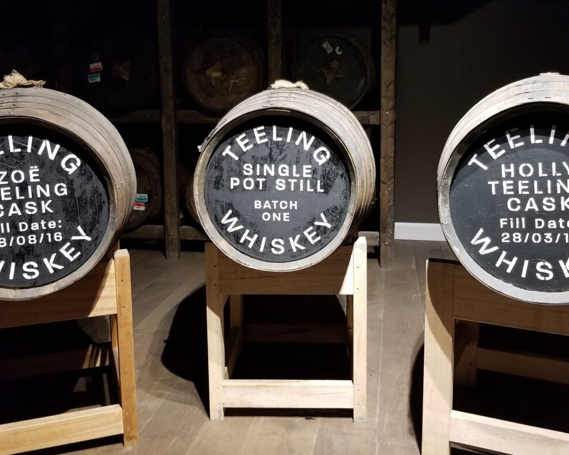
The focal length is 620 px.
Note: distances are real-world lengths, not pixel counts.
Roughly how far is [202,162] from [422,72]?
3.23 metres

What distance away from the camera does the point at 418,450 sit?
2.16 m

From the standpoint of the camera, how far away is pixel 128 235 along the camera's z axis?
4.84 metres

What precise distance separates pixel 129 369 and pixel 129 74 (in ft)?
9.98

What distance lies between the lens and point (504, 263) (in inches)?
70.3

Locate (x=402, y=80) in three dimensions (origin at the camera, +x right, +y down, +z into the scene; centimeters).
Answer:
(92, -114, 485)

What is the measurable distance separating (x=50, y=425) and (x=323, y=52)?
10.2 feet

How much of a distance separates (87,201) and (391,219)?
2856 mm

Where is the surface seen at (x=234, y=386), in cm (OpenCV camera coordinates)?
(-19, 60, 235)

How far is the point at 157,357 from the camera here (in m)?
2.96

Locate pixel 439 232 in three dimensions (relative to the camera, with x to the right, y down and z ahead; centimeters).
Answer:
(125, 4, 503)

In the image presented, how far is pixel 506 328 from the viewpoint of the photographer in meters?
3.26

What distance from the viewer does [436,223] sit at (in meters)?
5.06

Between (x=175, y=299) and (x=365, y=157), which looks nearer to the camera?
(x=365, y=157)

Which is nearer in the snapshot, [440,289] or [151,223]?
[440,289]

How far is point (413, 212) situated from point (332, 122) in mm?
3188

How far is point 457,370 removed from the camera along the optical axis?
8.59 feet

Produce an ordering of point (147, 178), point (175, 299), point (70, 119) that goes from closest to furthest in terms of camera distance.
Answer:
point (70, 119) < point (175, 299) < point (147, 178)

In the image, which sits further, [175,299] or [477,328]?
[175,299]

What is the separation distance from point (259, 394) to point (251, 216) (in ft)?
2.33

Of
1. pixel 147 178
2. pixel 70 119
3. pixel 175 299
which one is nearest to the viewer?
pixel 70 119

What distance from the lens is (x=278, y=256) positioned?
2.06 metres

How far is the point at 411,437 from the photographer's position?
7.37 ft
